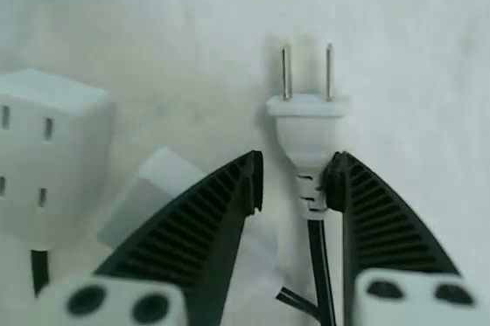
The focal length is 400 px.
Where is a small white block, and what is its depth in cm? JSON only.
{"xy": [143, 190], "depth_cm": 13.2}
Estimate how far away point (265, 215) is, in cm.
13.7
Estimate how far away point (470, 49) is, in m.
0.12
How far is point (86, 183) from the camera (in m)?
0.13
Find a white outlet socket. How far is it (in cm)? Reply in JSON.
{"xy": [42, 146], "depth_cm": 12.5}
